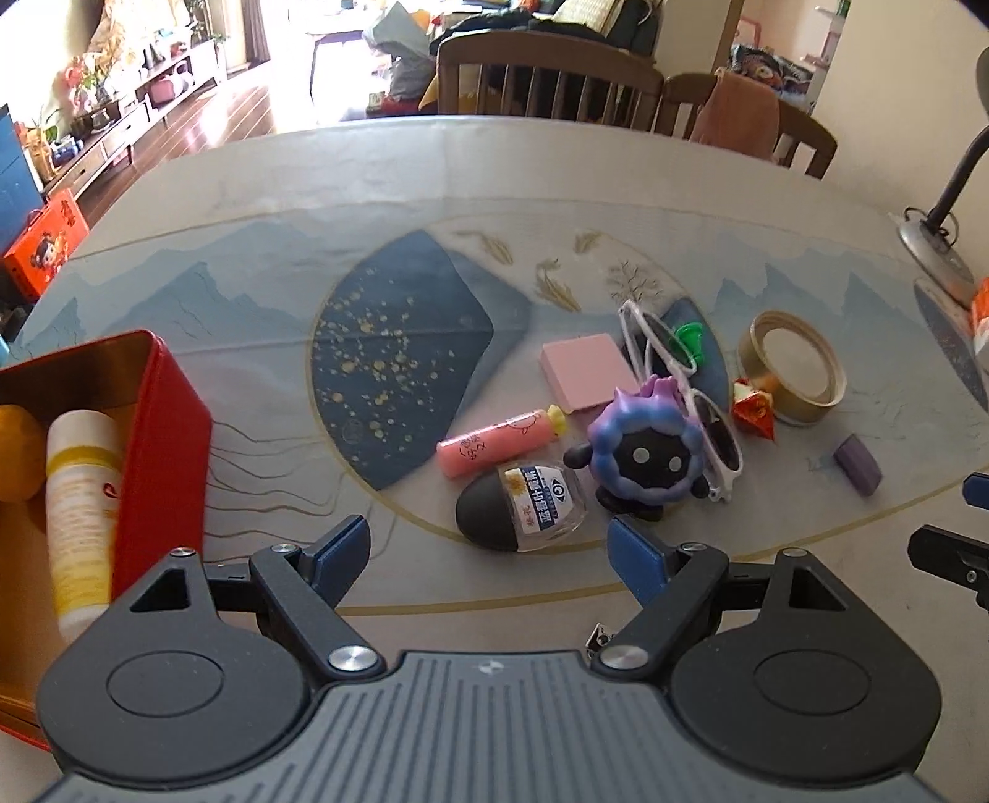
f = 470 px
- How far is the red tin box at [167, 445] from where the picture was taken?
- I'd estimate 162 mm.
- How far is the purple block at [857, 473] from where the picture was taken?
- I'd estimate 212 mm.
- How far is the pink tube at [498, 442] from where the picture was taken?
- I'd estimate 203 mm.
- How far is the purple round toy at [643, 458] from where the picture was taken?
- I'd estimate 174 mm.
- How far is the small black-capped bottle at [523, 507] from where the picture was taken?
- I'd estimate 185 mm.
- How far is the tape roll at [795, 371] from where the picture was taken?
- I'd estimate 237 mm.
